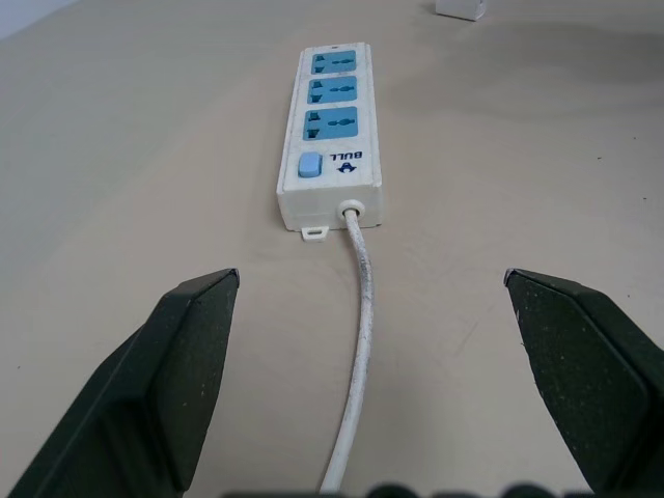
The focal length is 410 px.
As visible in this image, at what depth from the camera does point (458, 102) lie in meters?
0.300

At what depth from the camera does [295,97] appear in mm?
266

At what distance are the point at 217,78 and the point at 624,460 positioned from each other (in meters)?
0.389

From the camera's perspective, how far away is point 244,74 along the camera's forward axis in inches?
14.48

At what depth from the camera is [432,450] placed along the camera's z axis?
0.498 feet

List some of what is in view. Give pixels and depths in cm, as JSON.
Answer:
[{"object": "strip", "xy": [332, 136], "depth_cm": 23.0}]

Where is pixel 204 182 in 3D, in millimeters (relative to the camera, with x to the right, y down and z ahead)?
(-85, -46, 274)

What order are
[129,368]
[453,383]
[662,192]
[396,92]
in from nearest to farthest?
[129,368] → [453,383] → [662,192] → [396,92]

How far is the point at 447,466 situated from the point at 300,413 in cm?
5.9

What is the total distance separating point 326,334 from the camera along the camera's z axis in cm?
18.9

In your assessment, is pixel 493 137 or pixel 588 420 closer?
pixel 588 420

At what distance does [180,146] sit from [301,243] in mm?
146

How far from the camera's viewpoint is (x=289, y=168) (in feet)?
0.712

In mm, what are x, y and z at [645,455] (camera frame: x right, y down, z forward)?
(47, 31, 60)

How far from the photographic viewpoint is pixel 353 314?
0.638 feet

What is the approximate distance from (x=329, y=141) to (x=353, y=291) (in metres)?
0.085

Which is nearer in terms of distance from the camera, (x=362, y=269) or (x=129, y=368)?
(x=129, y=368)

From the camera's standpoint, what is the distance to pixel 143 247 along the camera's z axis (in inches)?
9.37
